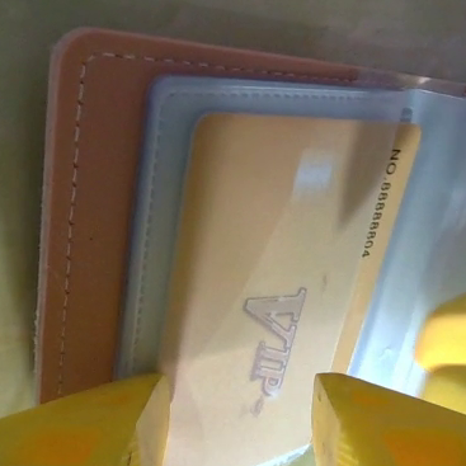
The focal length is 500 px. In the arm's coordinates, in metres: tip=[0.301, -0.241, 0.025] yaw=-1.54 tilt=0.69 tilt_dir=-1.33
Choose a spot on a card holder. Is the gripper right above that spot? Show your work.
Card holder: pixel (80, 224)
Spot straight below the gripper: (226, 356)
Gap right in the picture: about -0.024 m
Gap up in the picture: about 0.034 m
Picture right, in the arm's axes = (cos(yaw), sin(yaw)) = (cos(-1.54), sin(-1.54)) = (0.031, -1.000)
Picture up, in the arm's axes = (-sin(yaw), cos(yaw)) = (1.000, 0.031)
Move = gap right * picture right + gap up * picture up = -0.024 * (0.031, -1.000) + 0.034 * (1.000, 0.031) = (0.033, 0.025) m
Target = tip + move = (0.301, -0.241) + (0.033, 0.025) = (0.334, -0.216) m
Distance to move = sqrt(0.033^2 + 0.025^2) = 0.041 m
Lined up (within 0.02 m)? 0.041 >= 0.02, so no
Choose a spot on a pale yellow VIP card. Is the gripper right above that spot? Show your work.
Pale yellow VIP card: pixel (259, 274)
Spot straight below the gripper: (226, 356)
Gap right in the picture: about 0.008 m
Gap up in the picture: about 0.017 m
Picture right, in the arm's axes = (cos(yaw), sin(yaw)) = (cos(-1.54), sin(-1.54)) = (0.031, -1.000)
Picture up, in the arm's axes = (-sin(yaw), cos(yaw)) = (1.000, 0.031)
Move = gap right * picture right + gap up * picture up = 0.008 * (0.031, -1.000) + 0.017 * (1.000, 0.031) = (0.017, -0.007) m
Target = tip + move = (0.301, -0.241) + (0.017, -0.007) = (0.318, -0.248) m
Distance to move = sqrt(0.017^2 + (-0.007)^2) = 0.018 m
Lined up (within 0.02 m)? 0.018 < 0.02, so yes
